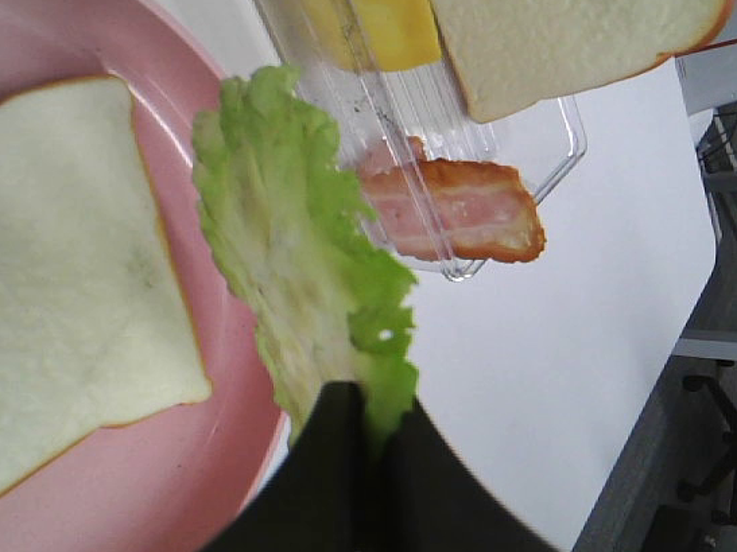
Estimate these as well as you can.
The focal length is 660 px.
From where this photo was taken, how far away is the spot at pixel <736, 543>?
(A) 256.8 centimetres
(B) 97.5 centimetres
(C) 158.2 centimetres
A
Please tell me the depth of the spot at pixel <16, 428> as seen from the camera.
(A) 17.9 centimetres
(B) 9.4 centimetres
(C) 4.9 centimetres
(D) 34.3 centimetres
A
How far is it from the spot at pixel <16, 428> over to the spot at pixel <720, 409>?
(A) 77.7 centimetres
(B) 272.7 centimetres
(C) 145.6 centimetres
B
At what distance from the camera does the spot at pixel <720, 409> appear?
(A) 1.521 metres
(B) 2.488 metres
B
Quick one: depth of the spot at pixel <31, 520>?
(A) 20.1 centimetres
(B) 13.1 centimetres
A
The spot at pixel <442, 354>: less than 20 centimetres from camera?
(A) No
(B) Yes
A
